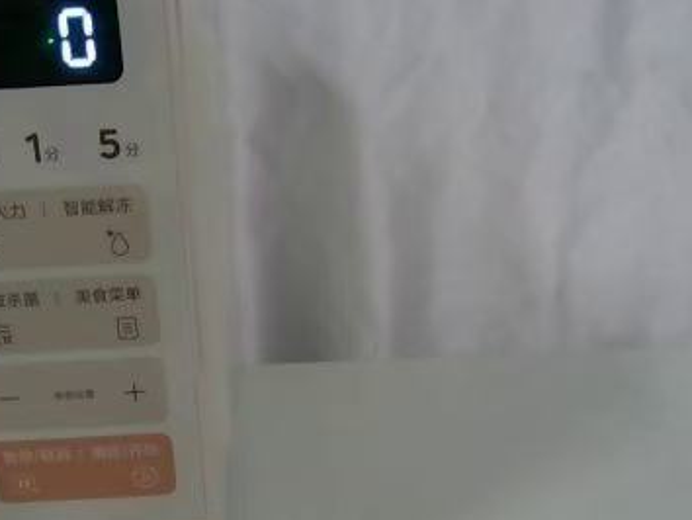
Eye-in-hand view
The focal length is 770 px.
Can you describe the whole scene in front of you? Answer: On the left is part of a pale appliance control panel, with a lit digital display at the top, Chinese labels, and beige and orange buttons below. To the right, a wrinkled white fabric-like backdrop hangs behind a plain pale surface. The view is a little blurry and the panel is cut off by the left edge.
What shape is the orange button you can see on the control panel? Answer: A rectangle with rounded corners
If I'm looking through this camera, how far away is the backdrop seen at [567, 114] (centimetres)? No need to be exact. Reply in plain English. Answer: Close to 58 centimeters.
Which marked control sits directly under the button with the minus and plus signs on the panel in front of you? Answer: The orange button
